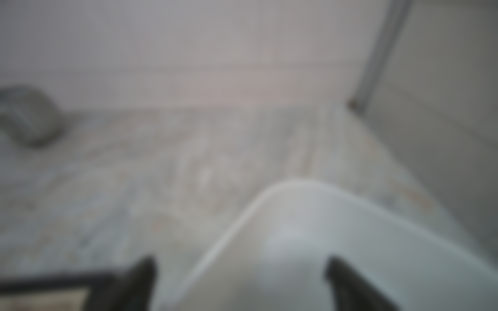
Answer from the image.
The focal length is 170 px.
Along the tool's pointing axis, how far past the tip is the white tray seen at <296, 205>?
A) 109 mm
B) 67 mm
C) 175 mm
B)
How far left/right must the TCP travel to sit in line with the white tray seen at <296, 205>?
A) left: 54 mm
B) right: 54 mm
B)
